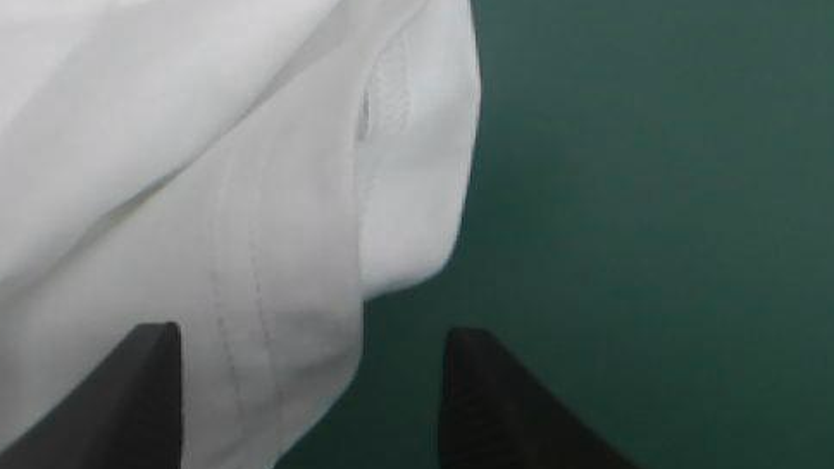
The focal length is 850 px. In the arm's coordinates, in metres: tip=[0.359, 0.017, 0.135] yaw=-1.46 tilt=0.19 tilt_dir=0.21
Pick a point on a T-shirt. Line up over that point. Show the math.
T-shirt: pixel (97, 50)
Going straight down, the gripper lands at: (312, 271)
Gap right in the picture: about -0.044 m
Gap up in the picture: about 0.045 m
Picture right, in the arm's axes = (cos(yaw), sin(yaw)) = (cos(-1.46), sin(-1.46)) = (0.111, -0.994)
Picture up, in the arm's axes = (-sin(yaw), cos(yaw)) = (0.994, 0.111)
Move = gap right * picture right + gap up * picture up = -0.044 * (0.111, -0.994) + 0.045 * (0.994, 0.111) = (0.040, 0.049) m
Target = tip + move = (0.359, 0.017) + (0.040, 0.049) = (0.399, 0.066) m
Length of the move = sqrt(0.040^2 + 0.049^2) = 0.063 m
Lined up already (within 0.02 m)? 0.063 >= 0.02, so no
